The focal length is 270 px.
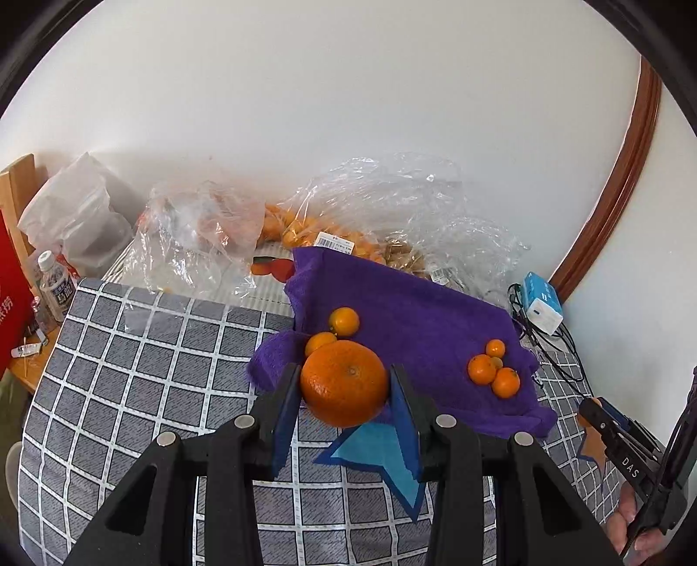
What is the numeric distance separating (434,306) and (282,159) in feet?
1.12

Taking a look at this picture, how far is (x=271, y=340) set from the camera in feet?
0.77

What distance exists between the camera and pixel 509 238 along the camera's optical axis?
0.40 meters

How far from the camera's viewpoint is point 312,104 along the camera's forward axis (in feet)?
1.09

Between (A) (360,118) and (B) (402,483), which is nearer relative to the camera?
(B) (402,483)

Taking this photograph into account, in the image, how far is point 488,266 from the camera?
0.46 metres

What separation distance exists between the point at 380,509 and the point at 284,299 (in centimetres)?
25.7

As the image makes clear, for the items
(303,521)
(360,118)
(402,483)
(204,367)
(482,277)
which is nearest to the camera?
(303,521)

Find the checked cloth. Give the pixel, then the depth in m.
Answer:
(143, 361), 0.206 m

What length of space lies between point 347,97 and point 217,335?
386 mm

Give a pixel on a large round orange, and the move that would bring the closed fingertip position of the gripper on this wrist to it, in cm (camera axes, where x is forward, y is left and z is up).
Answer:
(343, 383), offset (-2.8, 0.0, 0.3)

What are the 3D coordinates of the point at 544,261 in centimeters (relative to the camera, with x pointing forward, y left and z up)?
(54.9, -52.0, 10.7)

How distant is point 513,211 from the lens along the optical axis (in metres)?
0.46

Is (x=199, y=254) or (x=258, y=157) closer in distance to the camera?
(x=199, y=254)

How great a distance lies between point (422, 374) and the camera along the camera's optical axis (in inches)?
11.64

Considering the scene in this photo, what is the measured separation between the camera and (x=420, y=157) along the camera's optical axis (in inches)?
15.60

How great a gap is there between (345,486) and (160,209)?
1.223 ft

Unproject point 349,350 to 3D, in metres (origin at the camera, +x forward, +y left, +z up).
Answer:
(0.113, -0.002, -0.020)

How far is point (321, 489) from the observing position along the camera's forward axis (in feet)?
0.60
